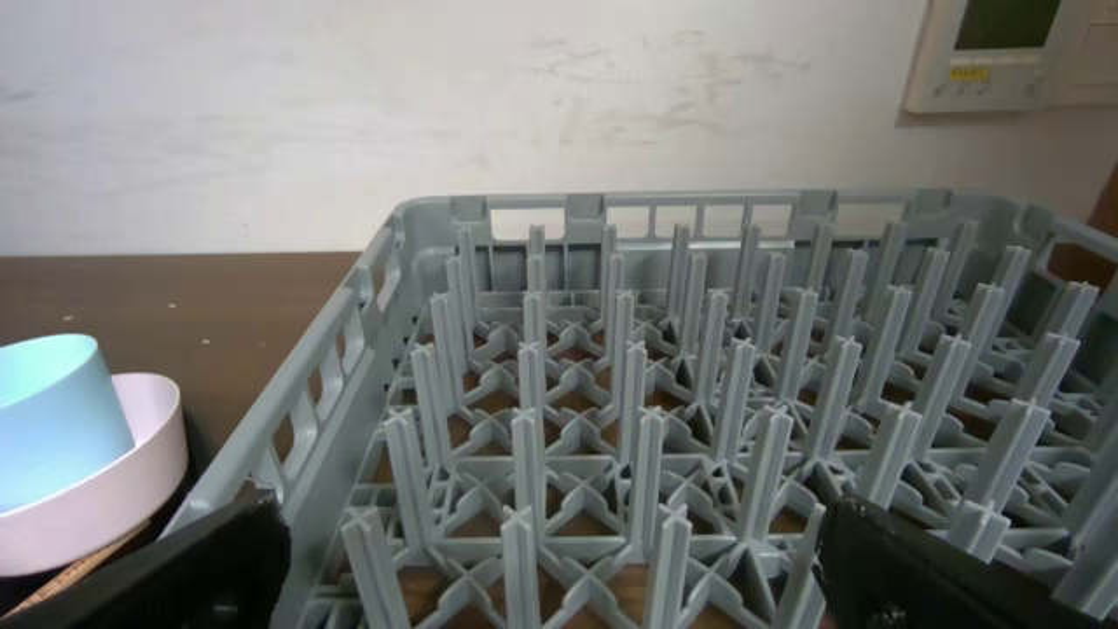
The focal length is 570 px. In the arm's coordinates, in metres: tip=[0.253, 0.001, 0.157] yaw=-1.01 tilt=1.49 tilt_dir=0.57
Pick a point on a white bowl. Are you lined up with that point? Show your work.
White bowl: at (67, 525)
Spot straight below the gripper: below the picture
Offset right in the picture: about -0.227 m
Offset up in the picture: about 0.108 m
Picture right, in the arm's axes = (cos(yaw), sin(yaw)) = (cos(-1.01), sin(-1.01)) = (0.532, -0.847)
Picture up, in the arm's axes = (-sin(yaw), cos(yaw)) = (0.847, 0.532)
Move = offset right * picture right + offset up * picture up = -0.227 * (0.532, -0.847) + 0.108 * (0.847, 0.532) = (-0.029, 0.250) m
Goal = tip + move = (0.253, 0.001) + (-0.029, 0.250) = (0.224, 0.251) m
Distance to move = sqrt((-0.029)^2 + 0.250^2) = 0.252 m
Lined up (within 0.02 m)? 0.252 >= 0.02, so no
